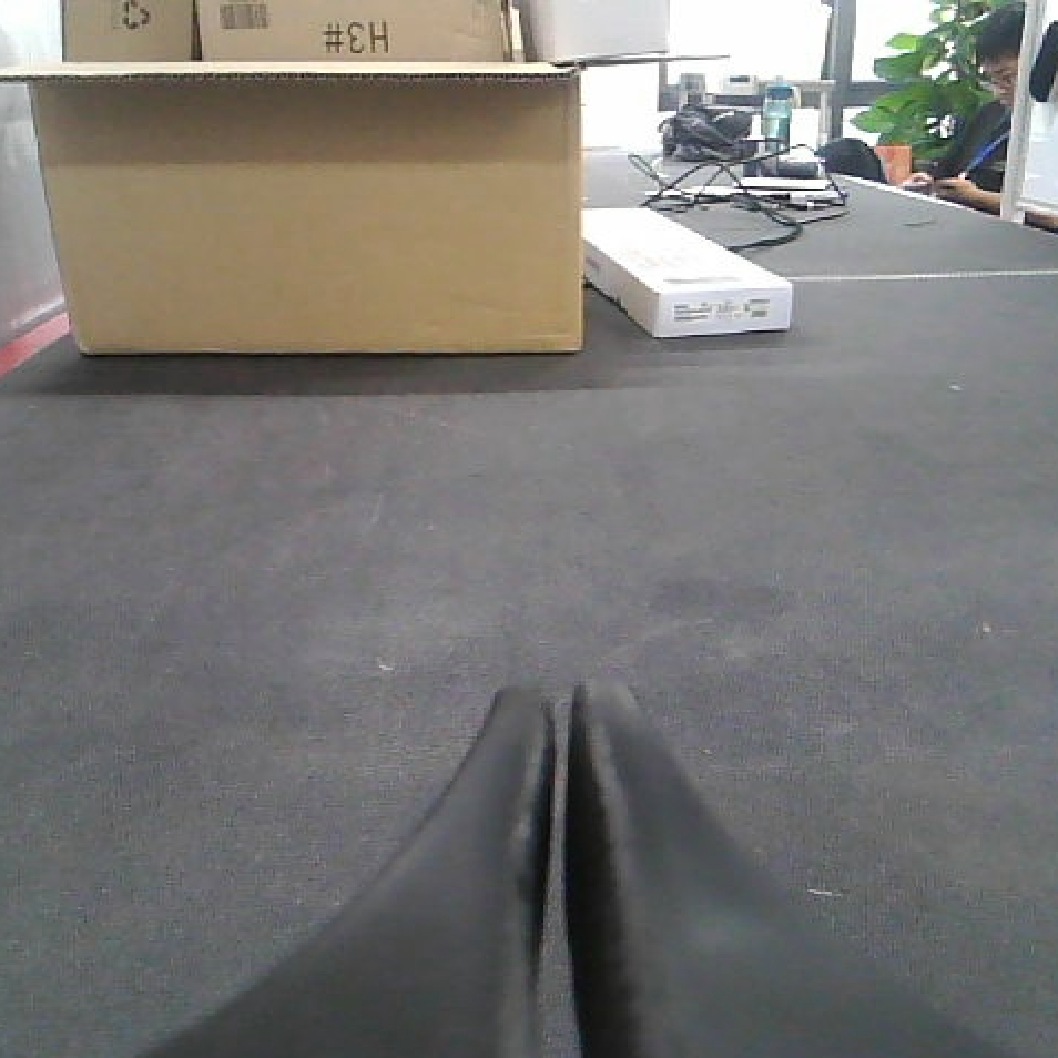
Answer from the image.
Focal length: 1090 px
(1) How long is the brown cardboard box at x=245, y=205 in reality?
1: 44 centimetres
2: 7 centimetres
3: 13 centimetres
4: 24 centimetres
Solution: 1
